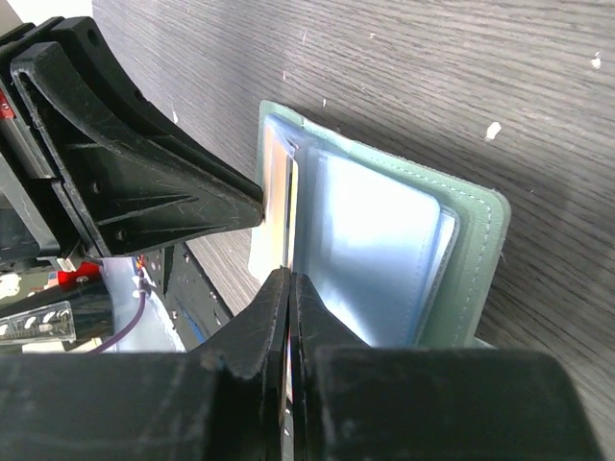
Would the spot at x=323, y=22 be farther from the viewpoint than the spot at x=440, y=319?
yes
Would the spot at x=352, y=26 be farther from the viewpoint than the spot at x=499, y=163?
yes
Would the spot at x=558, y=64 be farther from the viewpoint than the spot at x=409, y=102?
no
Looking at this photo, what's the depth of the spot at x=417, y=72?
14.1 cm
